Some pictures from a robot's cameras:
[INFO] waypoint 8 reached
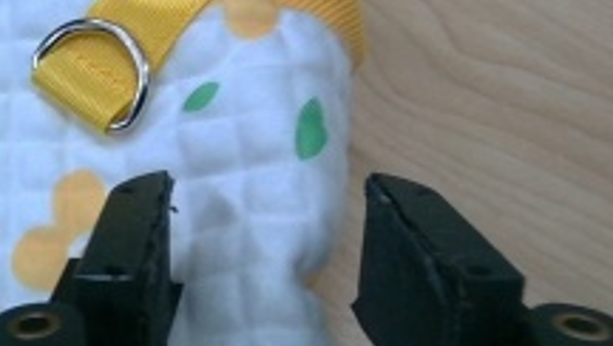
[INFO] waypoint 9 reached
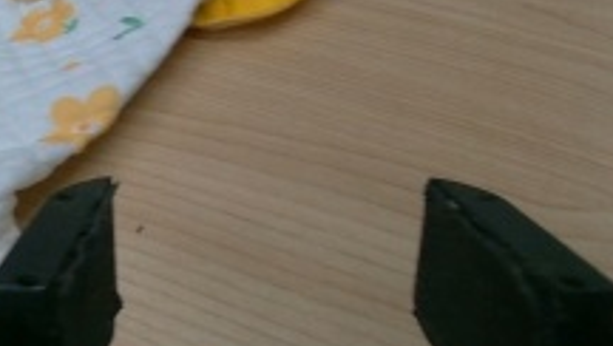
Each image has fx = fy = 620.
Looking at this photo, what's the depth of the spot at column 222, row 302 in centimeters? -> Close to 15.9cm.
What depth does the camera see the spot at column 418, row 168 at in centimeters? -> It's 19.1cm away.
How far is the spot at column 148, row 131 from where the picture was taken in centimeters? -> Depth: 20.1cm.
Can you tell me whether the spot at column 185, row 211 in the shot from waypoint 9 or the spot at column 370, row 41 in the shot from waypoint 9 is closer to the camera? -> The spot at column 185, row 211 in the shot from waypoint 9 sits closer.
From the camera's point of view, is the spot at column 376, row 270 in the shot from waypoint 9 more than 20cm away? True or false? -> false
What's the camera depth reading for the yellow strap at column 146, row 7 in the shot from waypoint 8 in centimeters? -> I'd estimate 11.7cm.
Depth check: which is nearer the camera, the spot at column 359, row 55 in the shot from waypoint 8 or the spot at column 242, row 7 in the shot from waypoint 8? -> The spot at column 242, row 7 in the shot from waypoint 8.
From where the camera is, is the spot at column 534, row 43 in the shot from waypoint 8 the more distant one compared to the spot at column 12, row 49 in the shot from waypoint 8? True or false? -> true
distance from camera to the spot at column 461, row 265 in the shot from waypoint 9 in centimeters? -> The spot at column 461, row 265 in the shot from waypoint 9 sits about 9.1cm away.
